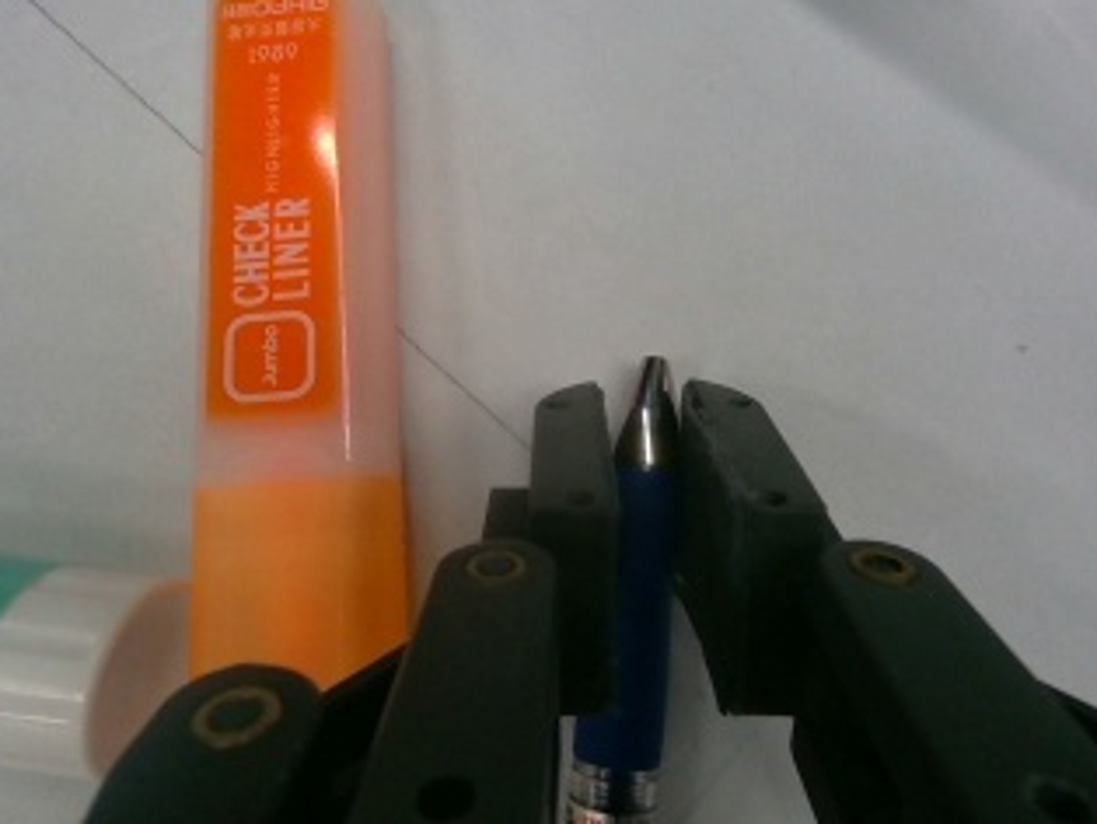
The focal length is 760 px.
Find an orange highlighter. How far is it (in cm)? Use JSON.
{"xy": [302, 581], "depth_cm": 9.3}
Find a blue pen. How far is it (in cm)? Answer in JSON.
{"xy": [620, 734], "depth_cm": 8.3}
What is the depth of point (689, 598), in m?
0.085
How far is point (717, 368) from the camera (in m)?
0.114
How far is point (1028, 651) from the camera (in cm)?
10.7
